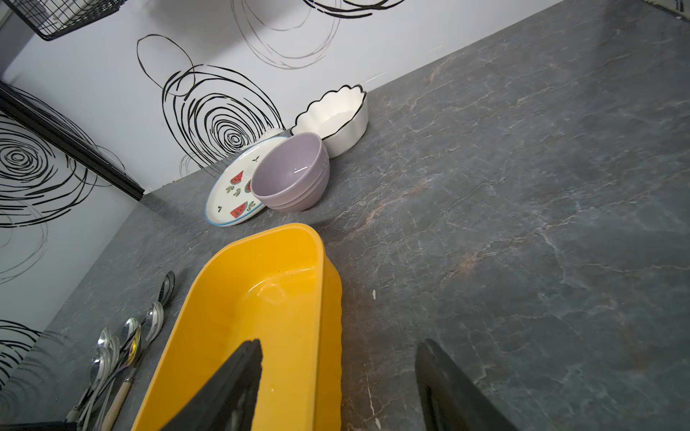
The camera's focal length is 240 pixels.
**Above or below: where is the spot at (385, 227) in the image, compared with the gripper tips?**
Above

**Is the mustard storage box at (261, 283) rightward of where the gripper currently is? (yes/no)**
No

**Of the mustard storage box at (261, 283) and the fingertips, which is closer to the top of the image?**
The mustard storage box at (261, 283)

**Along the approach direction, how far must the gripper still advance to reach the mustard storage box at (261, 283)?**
~17.0 cm

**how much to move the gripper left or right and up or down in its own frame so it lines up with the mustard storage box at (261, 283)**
9.7 cm left / 11.7 cm down

